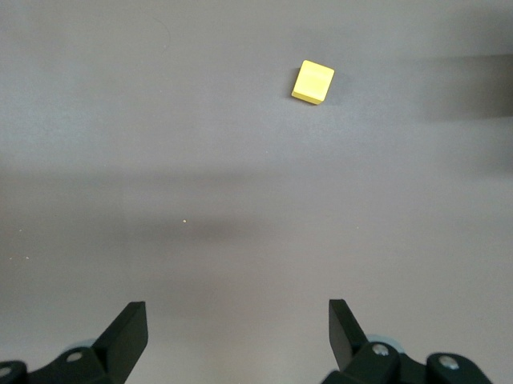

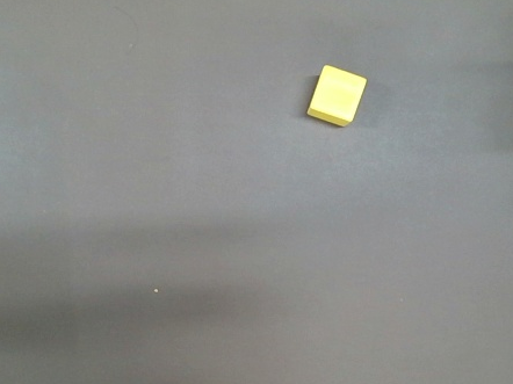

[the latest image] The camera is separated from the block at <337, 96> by 19.6 inches.
